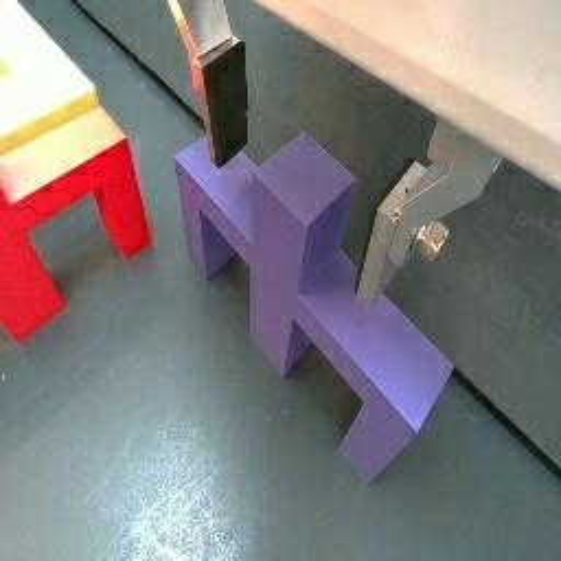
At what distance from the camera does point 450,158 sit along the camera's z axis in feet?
0.30

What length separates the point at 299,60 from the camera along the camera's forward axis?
25.2cm

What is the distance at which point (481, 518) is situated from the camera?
0.585 ft

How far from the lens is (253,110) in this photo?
0.27m

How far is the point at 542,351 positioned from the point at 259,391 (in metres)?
0.16

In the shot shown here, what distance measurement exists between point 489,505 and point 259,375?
0.444ft

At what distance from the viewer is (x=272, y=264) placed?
15.6 centimetres

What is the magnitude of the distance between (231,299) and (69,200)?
0.338 ft

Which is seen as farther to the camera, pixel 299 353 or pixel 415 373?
pixel 299 353

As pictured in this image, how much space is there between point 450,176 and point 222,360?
151mm

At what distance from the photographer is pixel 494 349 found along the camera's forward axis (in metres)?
0.20

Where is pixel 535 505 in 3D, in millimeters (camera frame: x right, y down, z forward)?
(141, 91, 183)

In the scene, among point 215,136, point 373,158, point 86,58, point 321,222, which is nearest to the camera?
point 321,222

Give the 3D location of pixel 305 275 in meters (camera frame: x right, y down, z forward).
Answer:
(0.013, -0.002, 0.146)

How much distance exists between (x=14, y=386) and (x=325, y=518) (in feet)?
0.59

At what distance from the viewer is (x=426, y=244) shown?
11.8 centimetres

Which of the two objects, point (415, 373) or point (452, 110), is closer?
point (452, 110)

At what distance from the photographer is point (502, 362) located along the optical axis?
0.20 m

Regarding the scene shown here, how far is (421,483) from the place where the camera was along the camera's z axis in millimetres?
184

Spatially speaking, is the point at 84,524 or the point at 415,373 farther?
the point at 84,524

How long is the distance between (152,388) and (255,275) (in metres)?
0.08

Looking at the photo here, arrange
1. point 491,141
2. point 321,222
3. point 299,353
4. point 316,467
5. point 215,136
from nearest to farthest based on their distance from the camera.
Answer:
point 491,141
point 321,222
point 215,136
point 316,467
point 299,353

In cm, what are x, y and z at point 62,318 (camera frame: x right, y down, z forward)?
(-13.3, 1.8, 21.2)
